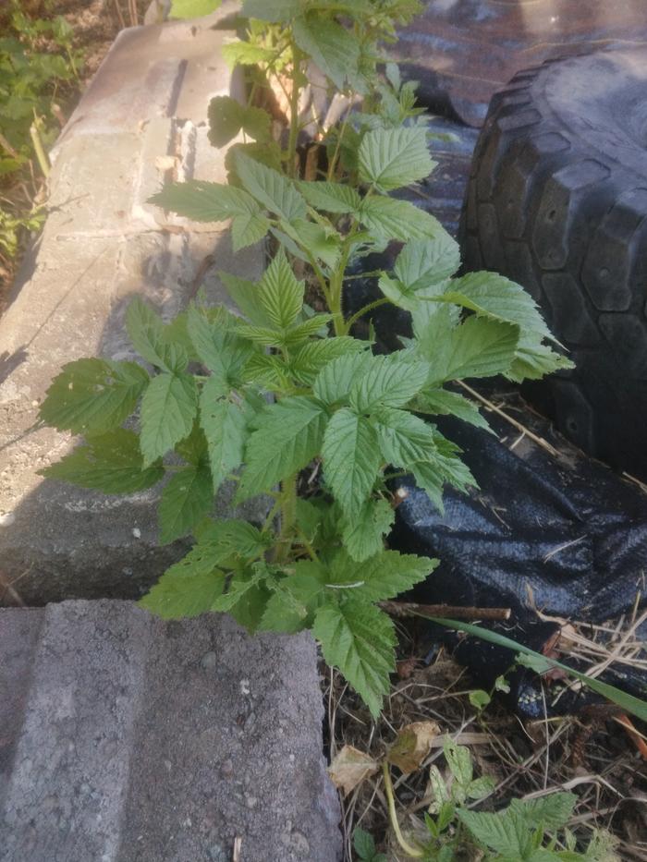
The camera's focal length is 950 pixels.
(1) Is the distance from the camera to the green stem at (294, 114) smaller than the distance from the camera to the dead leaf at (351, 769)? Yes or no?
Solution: No
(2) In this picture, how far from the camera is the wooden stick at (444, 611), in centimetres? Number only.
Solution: 82.9
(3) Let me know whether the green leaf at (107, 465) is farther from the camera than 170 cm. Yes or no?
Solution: No
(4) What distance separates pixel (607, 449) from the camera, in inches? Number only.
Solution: 36.9
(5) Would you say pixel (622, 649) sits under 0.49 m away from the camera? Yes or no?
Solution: No
